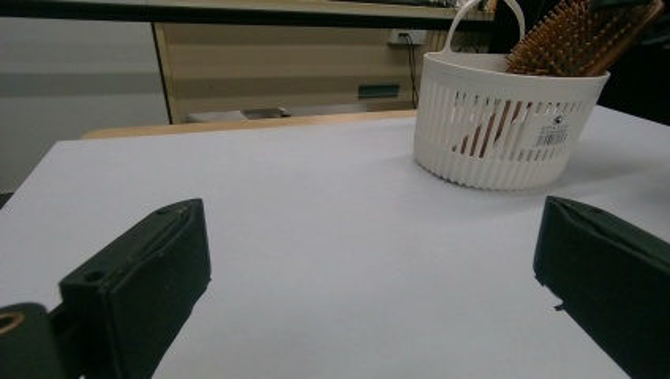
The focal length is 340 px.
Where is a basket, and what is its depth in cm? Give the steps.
Pixel: (501, 120)
Endpoints: (424, 69), (570, 151)
Size in pixels = √((570 − 424)² + (151 − 69)²) = 167 px
Physical size ≈ 14.7 cm
Depth = focal length × physical size / size in pixels = 340 × 14.7 / 167 = 29.9 cm
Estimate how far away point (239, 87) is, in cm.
137.6
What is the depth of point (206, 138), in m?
0.379
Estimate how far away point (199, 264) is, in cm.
8.6
